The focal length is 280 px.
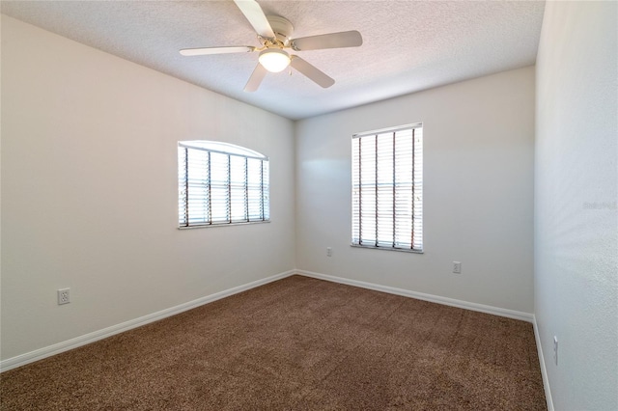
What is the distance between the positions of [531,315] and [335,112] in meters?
3.42

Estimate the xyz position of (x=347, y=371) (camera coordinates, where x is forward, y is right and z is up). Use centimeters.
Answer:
(205, 28, -121)

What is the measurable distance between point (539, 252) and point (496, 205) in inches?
30.8

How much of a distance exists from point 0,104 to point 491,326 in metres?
4.50

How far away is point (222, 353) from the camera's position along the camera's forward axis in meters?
2.31

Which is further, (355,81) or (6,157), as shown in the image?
(355,81)

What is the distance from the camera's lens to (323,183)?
4438 millimetres

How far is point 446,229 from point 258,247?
8.31 feet

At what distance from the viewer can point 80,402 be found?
5.79 feet

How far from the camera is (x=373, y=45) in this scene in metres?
2.44

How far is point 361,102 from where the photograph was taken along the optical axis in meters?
3.88

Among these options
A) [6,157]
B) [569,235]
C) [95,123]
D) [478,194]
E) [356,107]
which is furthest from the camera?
[356,107]

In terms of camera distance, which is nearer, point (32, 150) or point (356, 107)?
point (32, 150)

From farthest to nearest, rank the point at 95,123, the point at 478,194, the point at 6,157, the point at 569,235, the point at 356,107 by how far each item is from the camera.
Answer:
the point at 356,107, the point at 478,194, the point at 95,123, the point at 6,157, the point at 569,235

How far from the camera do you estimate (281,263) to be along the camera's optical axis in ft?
14.9

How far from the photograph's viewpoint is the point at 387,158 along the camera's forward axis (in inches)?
151

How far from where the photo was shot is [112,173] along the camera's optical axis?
266 cm

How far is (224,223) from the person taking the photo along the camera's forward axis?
3.72 m

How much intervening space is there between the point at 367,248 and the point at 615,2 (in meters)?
3.47

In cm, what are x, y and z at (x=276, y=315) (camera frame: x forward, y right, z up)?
(306, -35, -119)

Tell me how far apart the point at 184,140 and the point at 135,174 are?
26.5 inches

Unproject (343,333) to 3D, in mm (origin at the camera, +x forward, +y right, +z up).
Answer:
(2648, 320, -1195)
